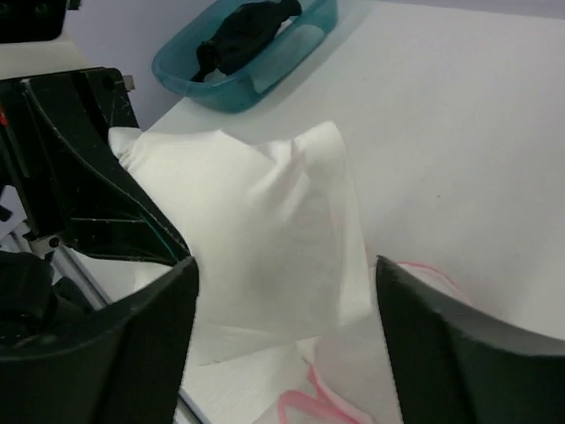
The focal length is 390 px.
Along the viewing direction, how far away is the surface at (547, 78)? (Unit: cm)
Approx. 49.1 centimetres.
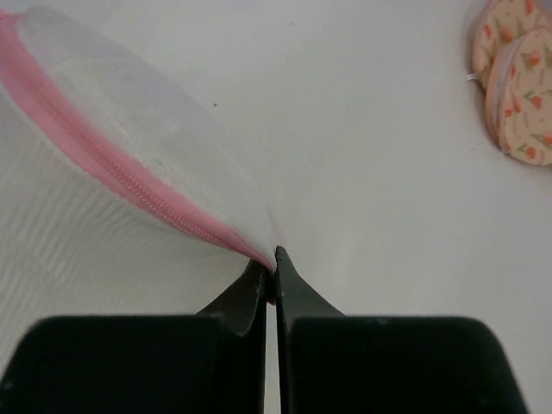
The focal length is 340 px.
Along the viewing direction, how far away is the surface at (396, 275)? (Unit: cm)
Approx. 33.6 centimetres.
